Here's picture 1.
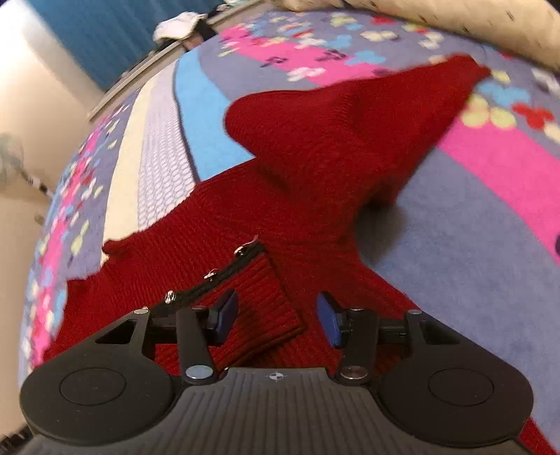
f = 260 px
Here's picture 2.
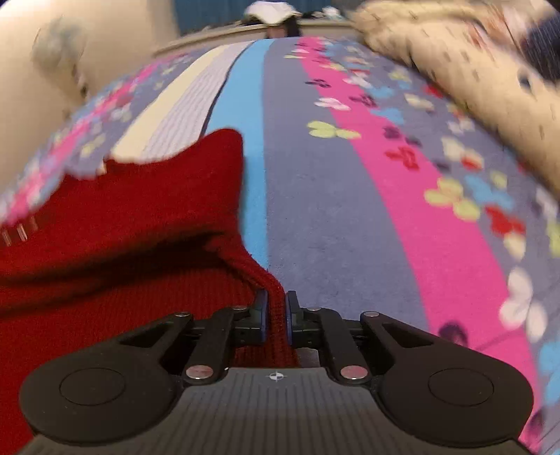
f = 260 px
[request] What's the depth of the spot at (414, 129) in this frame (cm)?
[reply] 37.4 centimetres.
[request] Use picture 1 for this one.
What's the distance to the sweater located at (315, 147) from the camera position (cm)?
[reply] 15.3 centimetres.
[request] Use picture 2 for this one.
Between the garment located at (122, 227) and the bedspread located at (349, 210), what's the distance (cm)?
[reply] 21.1 centimetres.
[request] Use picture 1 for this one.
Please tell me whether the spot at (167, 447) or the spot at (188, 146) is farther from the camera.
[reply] The spot at (188, 146).
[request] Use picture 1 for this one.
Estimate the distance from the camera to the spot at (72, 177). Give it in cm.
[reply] 73.4 centimetres.
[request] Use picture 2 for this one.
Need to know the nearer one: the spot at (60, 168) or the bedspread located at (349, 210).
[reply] The bedspread located at (349, 210).
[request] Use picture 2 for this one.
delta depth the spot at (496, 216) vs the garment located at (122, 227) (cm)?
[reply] 3.7 centimetres.
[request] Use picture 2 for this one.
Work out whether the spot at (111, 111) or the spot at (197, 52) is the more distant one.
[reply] The spot at (197, 52).
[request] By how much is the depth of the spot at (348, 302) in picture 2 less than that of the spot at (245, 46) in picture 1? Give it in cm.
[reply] 45.3 centimetres.
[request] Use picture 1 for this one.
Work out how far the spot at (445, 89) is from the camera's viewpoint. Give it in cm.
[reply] 21.7 centimetres.
